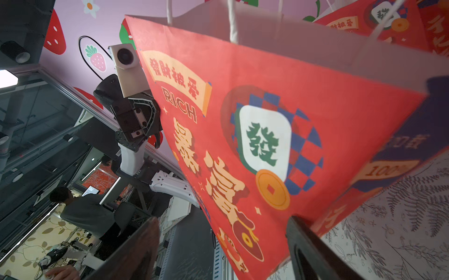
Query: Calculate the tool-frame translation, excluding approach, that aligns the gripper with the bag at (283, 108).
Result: 0.028 m right, 0.067 m up
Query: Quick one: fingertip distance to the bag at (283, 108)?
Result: 0.073 m
